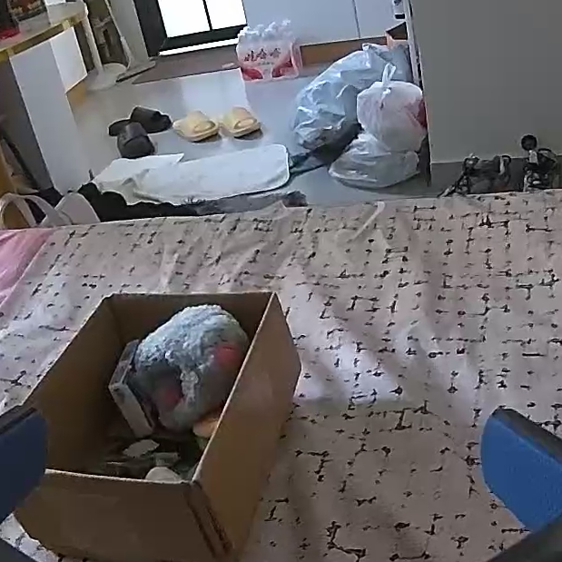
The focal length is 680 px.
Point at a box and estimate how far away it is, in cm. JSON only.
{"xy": [194, 525], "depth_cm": 37.1}
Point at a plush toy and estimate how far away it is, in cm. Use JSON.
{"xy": [189, 361], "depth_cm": 48.3}
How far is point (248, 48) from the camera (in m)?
2.772
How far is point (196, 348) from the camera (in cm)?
48.1
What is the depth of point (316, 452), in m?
0.491
